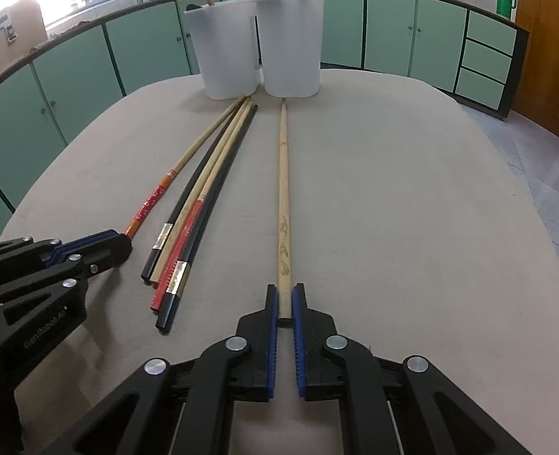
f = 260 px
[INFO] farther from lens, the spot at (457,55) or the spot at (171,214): the spot at (457,55)
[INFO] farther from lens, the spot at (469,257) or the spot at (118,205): the spot at (118,205)
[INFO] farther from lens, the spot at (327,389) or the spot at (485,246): the spot at (485,246)
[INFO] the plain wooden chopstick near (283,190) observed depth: 16.9 cm
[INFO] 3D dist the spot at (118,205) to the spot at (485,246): 26.7 cm
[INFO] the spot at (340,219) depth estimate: 15.4 cm
